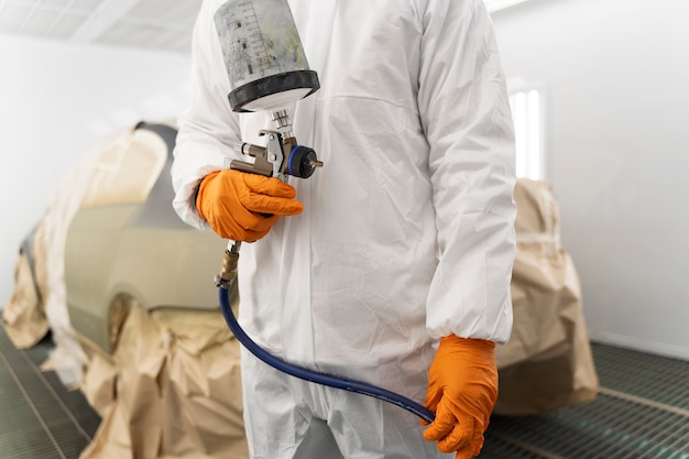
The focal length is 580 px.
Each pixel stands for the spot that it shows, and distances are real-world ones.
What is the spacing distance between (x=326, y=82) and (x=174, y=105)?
147 cm

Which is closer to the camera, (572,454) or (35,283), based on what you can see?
(572,454)

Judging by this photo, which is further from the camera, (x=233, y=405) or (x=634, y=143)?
(x=634, y=143)

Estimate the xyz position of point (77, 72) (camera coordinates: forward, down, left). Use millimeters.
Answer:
(1847, -500, 849)

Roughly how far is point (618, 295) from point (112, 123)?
2.20m

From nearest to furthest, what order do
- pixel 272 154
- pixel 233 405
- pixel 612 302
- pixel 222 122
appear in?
pixel 272 154 < pixel 222 122 < pixel 233 405 < pixel 612 302

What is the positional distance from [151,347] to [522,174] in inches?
78.6

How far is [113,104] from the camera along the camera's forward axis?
80.0 inches

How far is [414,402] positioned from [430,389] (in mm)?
48

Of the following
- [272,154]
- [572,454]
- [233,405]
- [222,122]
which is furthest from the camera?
[572,454]

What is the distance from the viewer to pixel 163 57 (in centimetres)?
194

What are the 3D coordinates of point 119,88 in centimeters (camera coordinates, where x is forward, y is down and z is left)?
(199, -48, 77)

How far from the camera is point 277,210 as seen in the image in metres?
0.79

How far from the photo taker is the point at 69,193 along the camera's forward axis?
206 centimetres

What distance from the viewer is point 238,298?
4.85 ft

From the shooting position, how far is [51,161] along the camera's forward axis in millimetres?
1939

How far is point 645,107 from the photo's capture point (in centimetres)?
241

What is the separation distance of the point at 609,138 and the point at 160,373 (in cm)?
208

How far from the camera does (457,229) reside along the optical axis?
78 cm

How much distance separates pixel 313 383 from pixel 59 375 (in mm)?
1797

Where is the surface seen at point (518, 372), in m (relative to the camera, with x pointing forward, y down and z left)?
(1.92, 0.47, -0.58)

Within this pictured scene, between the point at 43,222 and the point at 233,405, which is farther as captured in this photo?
the point at 43,222

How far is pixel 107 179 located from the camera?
1.94m
